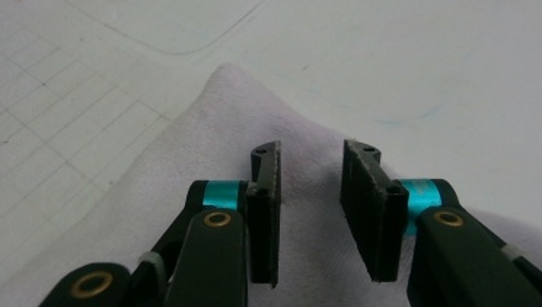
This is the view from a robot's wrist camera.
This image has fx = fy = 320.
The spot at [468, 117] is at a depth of 0.152 m.
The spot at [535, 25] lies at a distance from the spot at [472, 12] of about 0.034 m.
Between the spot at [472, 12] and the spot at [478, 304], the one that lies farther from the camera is the spot at [472, 12].
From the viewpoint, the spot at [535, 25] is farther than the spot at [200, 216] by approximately 0.110 m.
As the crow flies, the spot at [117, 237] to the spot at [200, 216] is 0.064 m.
